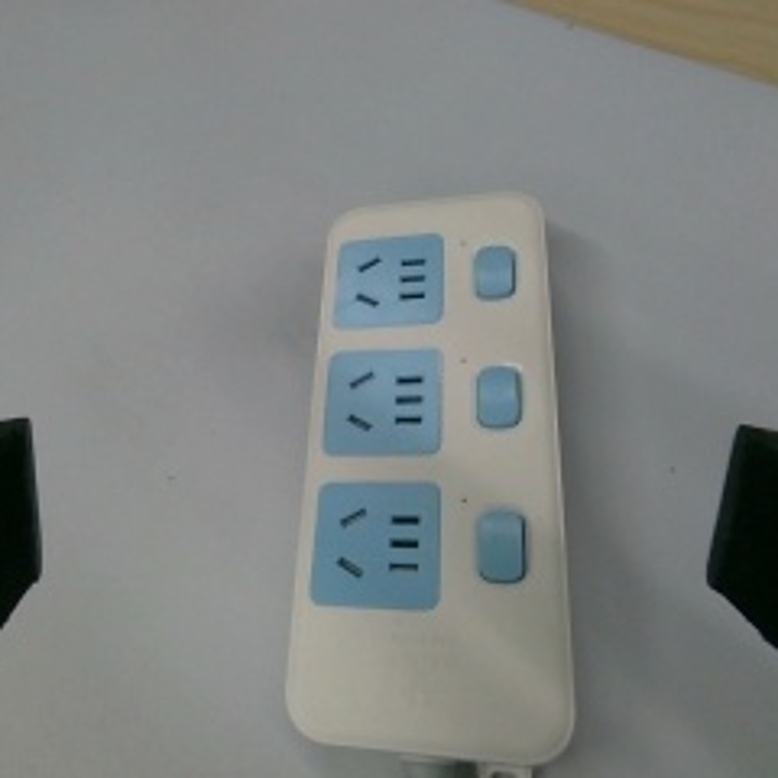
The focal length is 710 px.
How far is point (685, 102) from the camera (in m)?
0.26
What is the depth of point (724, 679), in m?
0.18
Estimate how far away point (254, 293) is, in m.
0.27
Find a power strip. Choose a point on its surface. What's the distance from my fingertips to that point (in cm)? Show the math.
Where the fingertips would meet: pixel (356, 429), depth: about 11.2 cm
Power strip: pixel (432, 659), depth: about 17.3 cm
Forward = object depth - fingertip depth = 17.3 - 11.2 = 6.1 cm
Right of the fingertips: about 2.4 cm
Down from the fingertips: about 6.0 cm
Straight-line distance = sqrt(forward^2 + right^2 + down^2) = sqrt(6.1^2 + 2.4^2 + 6.0^2) = 8.9 cm
